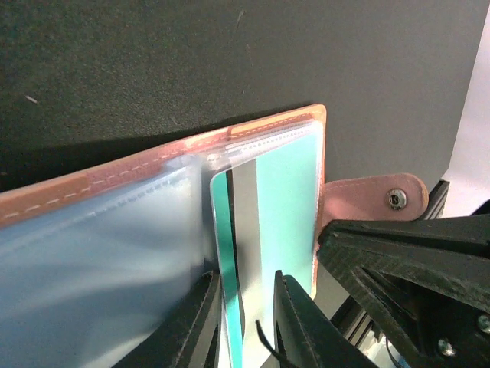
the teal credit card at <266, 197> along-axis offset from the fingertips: 1.4 centimetres
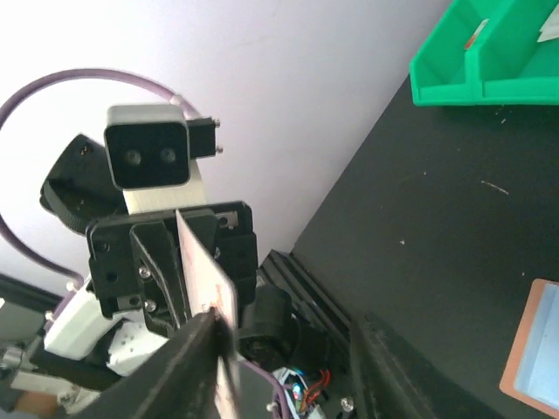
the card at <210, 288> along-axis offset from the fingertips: 0.6 centimetres
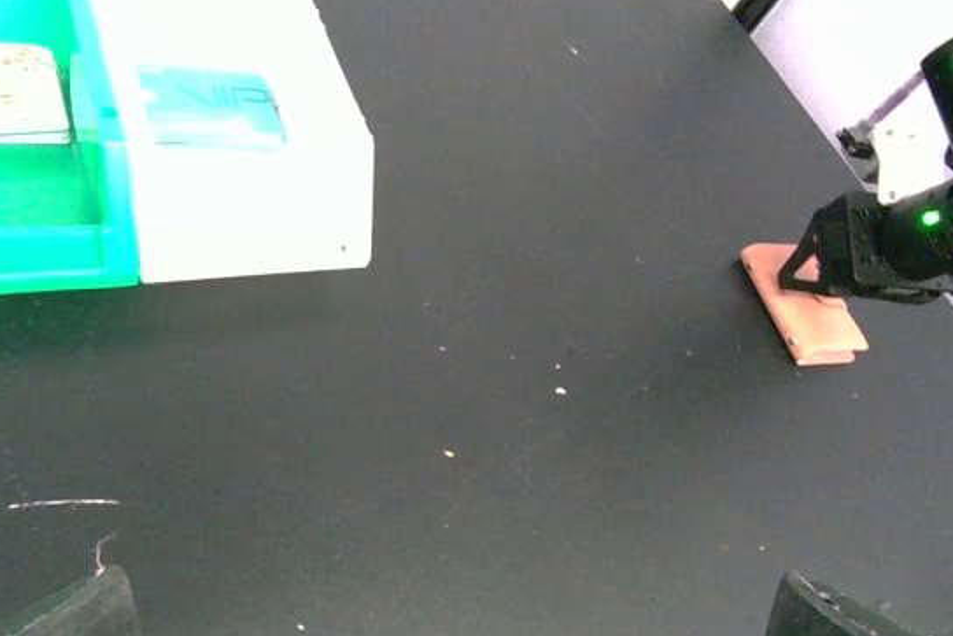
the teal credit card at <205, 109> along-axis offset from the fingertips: 37.1 centimetres
